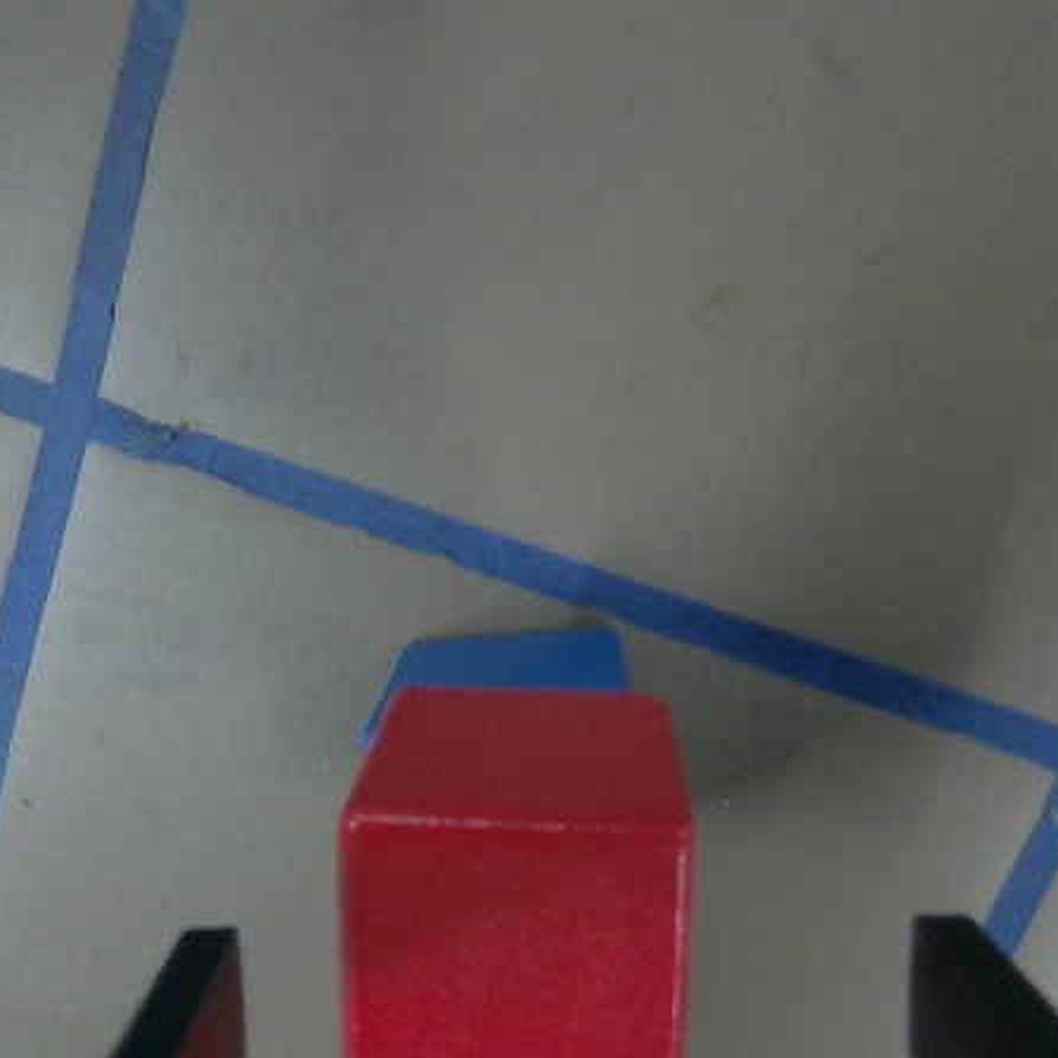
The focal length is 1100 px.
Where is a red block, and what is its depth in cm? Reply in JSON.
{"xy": [517, 822], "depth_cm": 14.7}
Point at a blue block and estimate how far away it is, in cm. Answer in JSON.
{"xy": [569, 656], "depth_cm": 22.7}
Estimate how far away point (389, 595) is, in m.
0.24
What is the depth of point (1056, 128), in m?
0.21
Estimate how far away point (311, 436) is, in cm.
23.8
